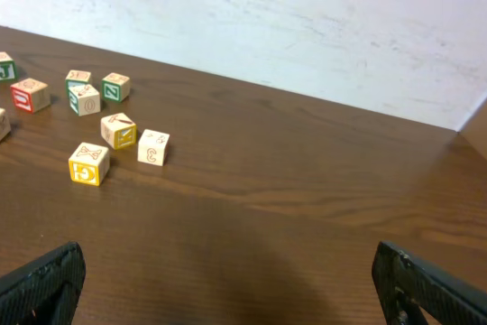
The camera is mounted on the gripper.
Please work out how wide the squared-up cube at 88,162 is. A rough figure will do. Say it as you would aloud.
Thirty-nine millimetres.
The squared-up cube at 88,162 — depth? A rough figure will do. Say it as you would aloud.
Two hundred ninety-one millimetres.
